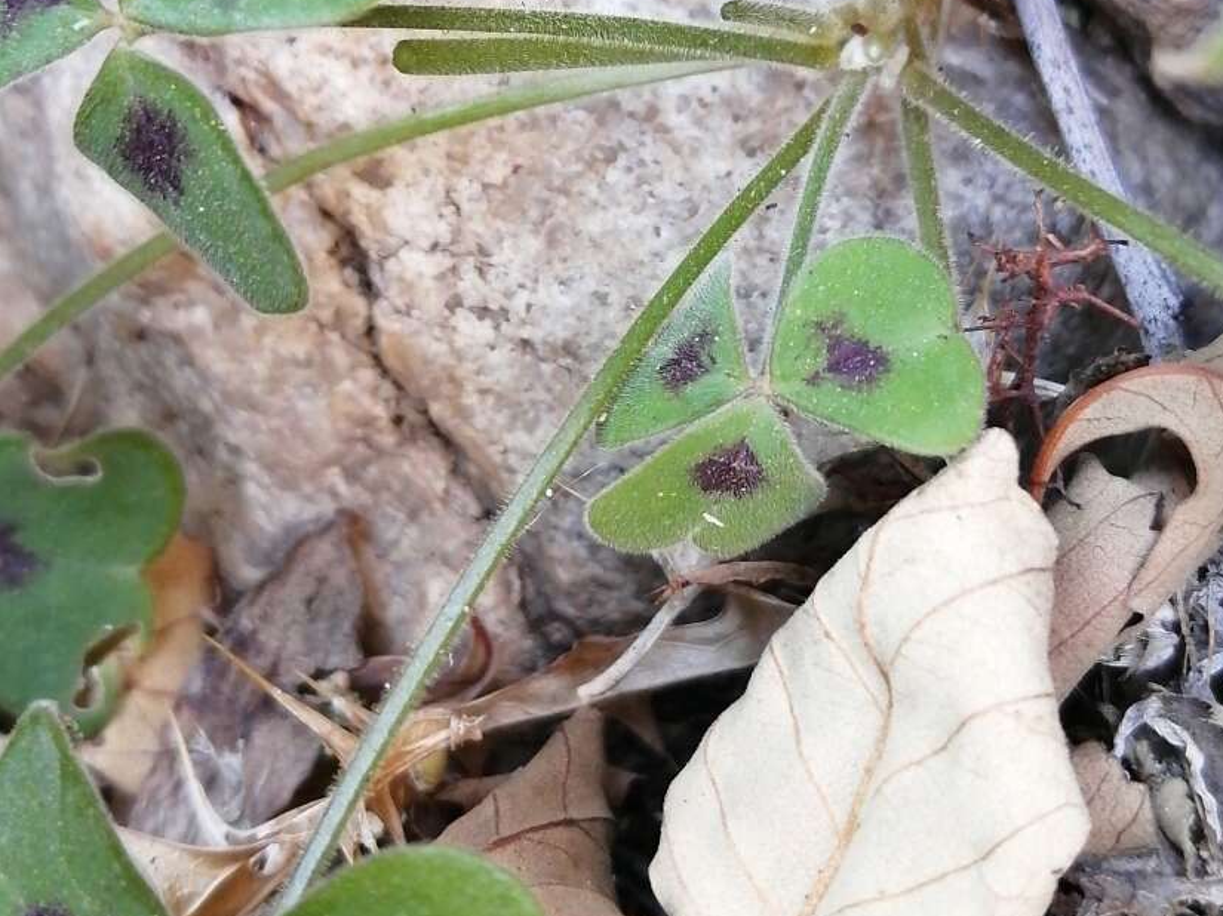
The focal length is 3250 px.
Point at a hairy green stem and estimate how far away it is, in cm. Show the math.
Position in the image: (525, 509)
Opposite edges: (276, 909), (817, 108)
Span in the image = sqrt((817 - 276)^2 + (909 - 108)^2) = 967 px
Physical span: about 3.9 cm
Distance = focal length * physical span / span in the image = 3250 * 3.9 / 967 = 13.1 cm
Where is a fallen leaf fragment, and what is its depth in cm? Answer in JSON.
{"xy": [872, 795], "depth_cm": 12.6}
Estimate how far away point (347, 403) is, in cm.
14.7
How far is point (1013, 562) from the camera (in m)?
0.127
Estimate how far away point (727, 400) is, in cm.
13.1
